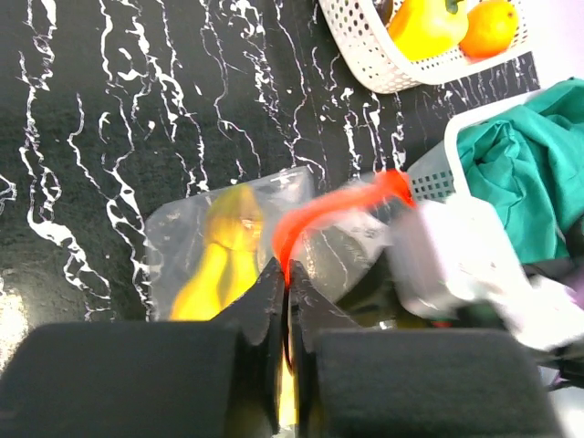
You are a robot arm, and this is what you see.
[INFO] the white basket at (374, 59) forward separation from the fingertips along the approach axis: 30.4 centimeters
[INFO] required lateral move for the white basket at (374, 59): Right
